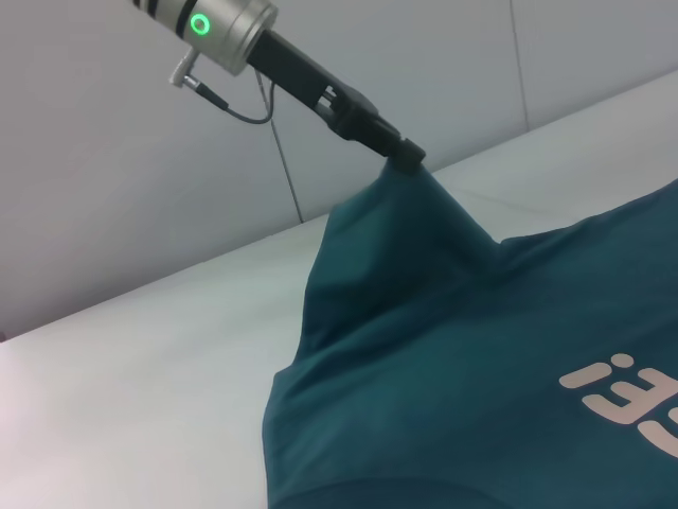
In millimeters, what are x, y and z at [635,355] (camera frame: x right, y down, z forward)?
(189, 65, 423)

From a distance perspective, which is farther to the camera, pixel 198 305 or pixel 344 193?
pixel 344 193

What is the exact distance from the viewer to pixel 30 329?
797 millimetres

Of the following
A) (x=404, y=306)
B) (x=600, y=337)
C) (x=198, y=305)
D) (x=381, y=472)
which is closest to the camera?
(x=381, y=472)

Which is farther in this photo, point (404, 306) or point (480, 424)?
point (404, 306)

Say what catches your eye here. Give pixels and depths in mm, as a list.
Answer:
- pale wall [128,191]: 797 mm

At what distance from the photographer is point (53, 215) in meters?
0.770

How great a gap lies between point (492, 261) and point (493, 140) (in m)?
0.464

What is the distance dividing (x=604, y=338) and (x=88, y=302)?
623 millimetres

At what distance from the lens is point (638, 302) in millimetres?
480

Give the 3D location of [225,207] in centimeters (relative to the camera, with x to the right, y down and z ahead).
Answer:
(-16.0, -6.6, 85.4)

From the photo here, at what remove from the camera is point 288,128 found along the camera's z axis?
2.815 feet

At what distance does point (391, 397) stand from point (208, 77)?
0.514 m

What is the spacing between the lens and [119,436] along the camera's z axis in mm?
509

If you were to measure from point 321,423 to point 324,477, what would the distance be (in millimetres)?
54

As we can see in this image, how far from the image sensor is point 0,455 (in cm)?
52.4

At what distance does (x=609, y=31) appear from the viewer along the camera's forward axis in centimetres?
100.6

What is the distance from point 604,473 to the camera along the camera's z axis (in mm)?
341
